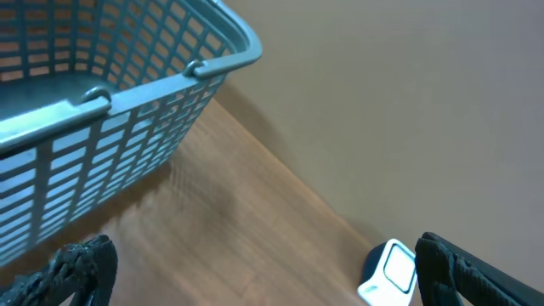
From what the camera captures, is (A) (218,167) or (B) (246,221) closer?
(B) (246,221)

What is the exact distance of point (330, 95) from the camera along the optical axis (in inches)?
22.86

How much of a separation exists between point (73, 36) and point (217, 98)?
0.34 meters

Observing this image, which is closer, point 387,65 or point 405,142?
point 387,65

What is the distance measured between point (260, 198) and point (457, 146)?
1.294 feet

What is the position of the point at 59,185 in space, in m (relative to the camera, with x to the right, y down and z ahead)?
(-0.178, 0.026, 0.228)

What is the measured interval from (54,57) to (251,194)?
0.41 m

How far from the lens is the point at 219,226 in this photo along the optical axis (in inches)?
19.35

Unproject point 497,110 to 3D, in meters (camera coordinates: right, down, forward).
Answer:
(0.379, -0.074, 0.460)

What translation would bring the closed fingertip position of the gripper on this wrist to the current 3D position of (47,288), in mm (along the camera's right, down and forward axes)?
(-51, -3, -33)

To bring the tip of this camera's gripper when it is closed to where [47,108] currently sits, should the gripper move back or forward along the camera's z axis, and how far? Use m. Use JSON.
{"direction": "forward", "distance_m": 0.056}

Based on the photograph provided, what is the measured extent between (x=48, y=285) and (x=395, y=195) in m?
0.64

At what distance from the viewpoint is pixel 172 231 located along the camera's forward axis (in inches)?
17.22

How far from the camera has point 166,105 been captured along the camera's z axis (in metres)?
0.28

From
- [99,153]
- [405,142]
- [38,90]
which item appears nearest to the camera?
[99,153]

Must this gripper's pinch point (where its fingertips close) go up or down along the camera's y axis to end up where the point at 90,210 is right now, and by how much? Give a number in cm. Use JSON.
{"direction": "down", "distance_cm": 3.9}

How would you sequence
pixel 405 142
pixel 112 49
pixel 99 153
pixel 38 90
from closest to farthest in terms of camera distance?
pixel 99 153, pixel 38 90, pixel 112 49, pixel 405 142

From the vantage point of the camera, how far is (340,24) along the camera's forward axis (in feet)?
1.68

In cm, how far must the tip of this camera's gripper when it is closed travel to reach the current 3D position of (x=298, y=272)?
46.7

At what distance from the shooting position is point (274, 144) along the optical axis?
69.7 cm

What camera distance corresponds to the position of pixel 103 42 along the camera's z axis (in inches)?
18.37

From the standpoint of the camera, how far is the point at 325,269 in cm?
55.9

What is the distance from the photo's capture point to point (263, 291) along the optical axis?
0.46 metres

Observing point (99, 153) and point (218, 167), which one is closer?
point (99, 153)

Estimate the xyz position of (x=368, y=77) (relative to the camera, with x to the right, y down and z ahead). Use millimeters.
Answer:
(185, -147, 531)

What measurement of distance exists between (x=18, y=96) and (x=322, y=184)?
1.940 ft

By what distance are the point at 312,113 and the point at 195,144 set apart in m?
0.27
